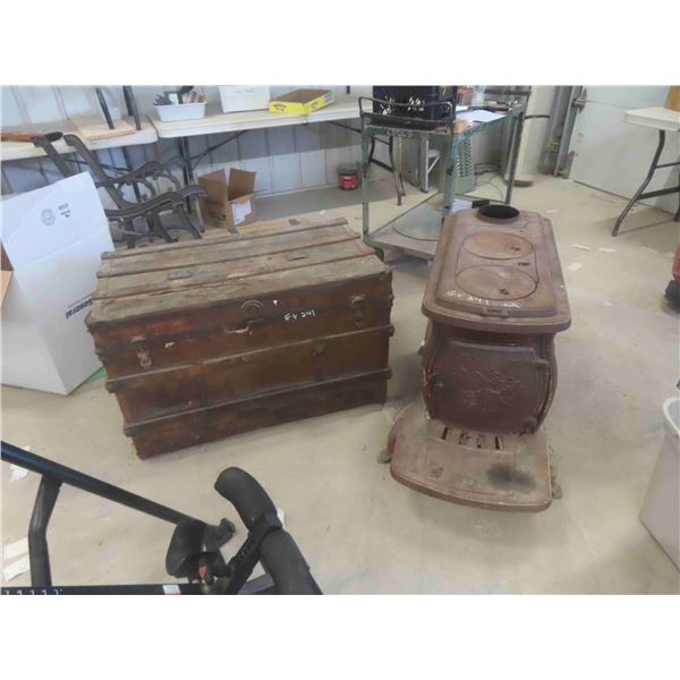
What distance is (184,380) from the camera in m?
1.66

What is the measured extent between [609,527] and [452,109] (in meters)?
1.91

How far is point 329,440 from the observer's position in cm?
182

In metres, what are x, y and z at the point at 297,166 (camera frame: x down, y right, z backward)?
(-1.52, -0.37, -4.16)

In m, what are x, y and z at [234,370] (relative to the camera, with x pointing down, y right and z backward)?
(0.11, -0.38, -1.70)

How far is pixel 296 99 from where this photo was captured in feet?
11.2

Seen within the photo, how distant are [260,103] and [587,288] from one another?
2476mm

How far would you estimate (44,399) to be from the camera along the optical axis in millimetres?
2049

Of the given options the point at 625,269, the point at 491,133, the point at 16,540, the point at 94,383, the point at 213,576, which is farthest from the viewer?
the point at 491,133

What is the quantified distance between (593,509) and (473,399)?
0.55m

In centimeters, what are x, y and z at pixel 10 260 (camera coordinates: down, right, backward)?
(-29, -118, -171)

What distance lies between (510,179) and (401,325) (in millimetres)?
1377

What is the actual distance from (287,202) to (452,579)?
3314 mm

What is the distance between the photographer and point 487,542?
4.82 feet

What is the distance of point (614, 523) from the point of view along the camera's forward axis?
1.50m

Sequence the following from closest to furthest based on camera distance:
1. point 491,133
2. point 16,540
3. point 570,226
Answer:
1. point 16,540
2. point 570,226
3. point 491,133

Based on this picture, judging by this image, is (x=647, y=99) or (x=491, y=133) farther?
(x=491, y=133)

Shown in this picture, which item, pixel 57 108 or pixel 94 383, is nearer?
pixel 94 383

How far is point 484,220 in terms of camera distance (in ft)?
5.98

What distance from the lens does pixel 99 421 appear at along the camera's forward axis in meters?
1.94

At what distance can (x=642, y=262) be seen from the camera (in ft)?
9.64

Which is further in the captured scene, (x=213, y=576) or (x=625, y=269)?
(x=625, y=269)

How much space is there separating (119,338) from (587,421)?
173 cm
